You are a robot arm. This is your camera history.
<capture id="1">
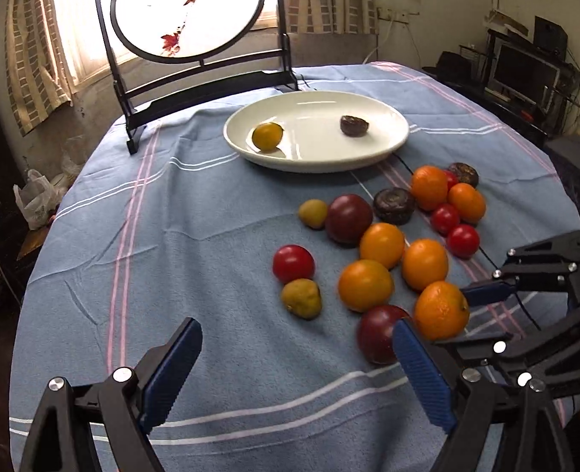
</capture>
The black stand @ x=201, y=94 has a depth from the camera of 45.6cm.
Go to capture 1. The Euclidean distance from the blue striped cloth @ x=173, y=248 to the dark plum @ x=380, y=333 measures 17.8cm.
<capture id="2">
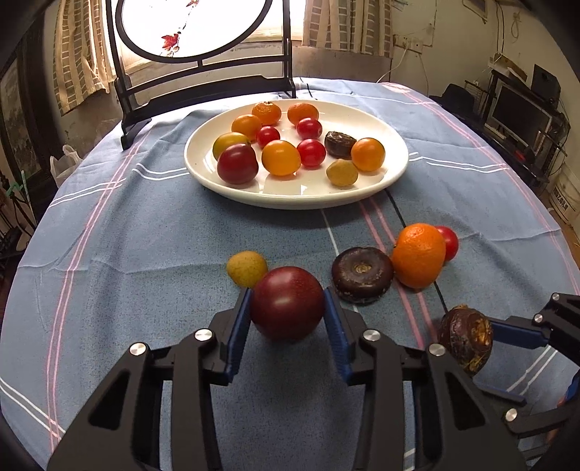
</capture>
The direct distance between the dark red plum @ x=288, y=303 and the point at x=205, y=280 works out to 7.8cm.
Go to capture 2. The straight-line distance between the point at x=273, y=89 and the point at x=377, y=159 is 30.5cm.
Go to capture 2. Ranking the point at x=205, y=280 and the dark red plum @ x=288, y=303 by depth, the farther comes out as the point at x=205, y=280.
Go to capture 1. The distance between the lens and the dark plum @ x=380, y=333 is 13.6cm.
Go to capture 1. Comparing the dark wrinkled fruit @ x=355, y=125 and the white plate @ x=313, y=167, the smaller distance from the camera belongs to the white plate.
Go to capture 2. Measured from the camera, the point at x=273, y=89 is 37.6cm away.
